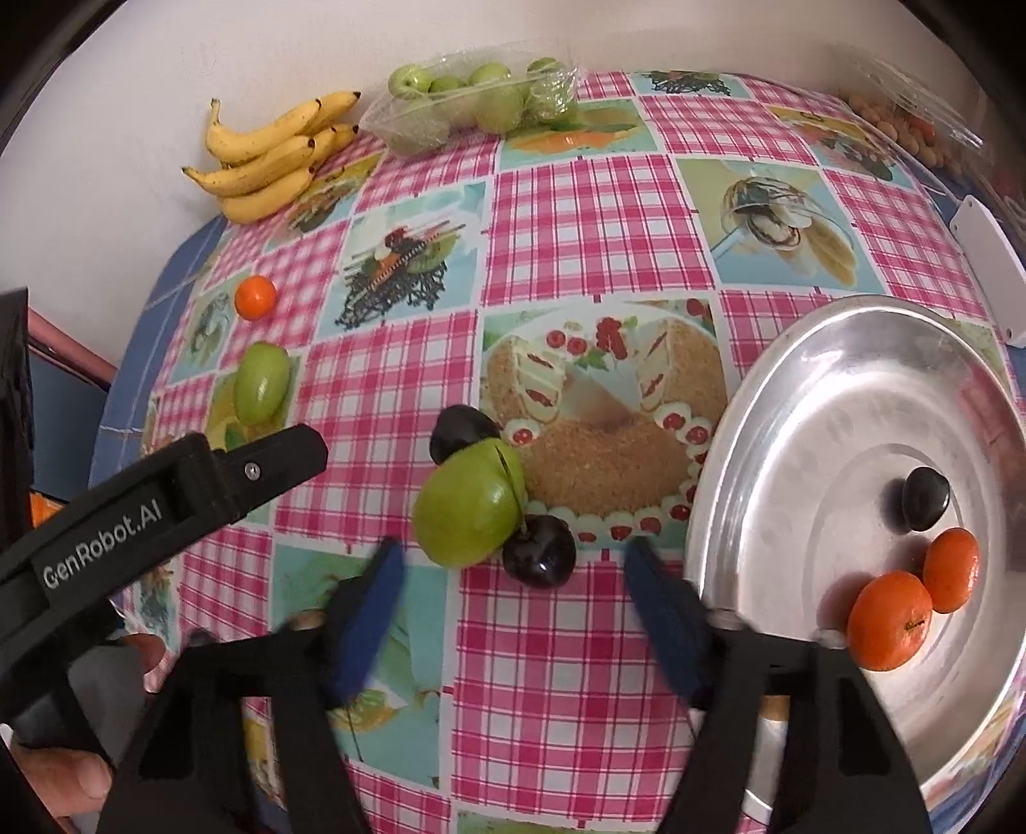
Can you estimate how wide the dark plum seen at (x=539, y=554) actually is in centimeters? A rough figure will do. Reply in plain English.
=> The physical width of the dark plum seen at (x=539, y=554) comes out to 3 cm.
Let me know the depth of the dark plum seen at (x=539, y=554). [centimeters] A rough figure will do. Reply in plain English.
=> Seen from the camera, the dark plum seen at (x=539, y=554) lies at a depth of 14 cm.
